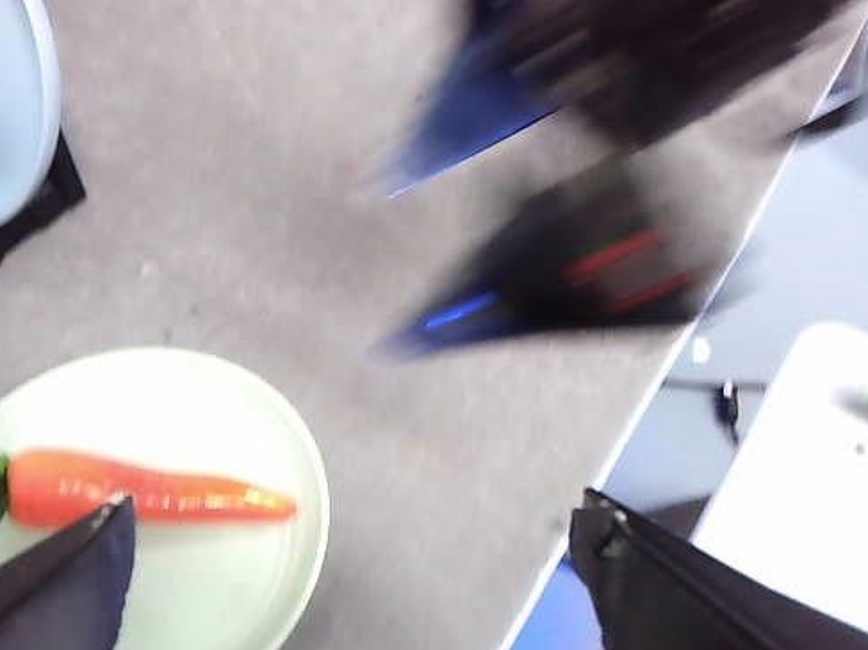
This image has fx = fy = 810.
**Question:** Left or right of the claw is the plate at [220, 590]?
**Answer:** left

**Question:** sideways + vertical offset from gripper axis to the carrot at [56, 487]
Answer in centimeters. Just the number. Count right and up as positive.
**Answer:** [-14.4, -12.4]

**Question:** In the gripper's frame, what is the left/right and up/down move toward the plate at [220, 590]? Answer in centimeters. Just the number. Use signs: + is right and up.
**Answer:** [-6.7, -17.4]

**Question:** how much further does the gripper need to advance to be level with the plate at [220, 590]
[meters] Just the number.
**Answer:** 0.215

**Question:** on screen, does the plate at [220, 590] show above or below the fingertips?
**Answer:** below

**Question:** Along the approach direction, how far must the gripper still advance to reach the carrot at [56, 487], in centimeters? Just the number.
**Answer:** 22.8

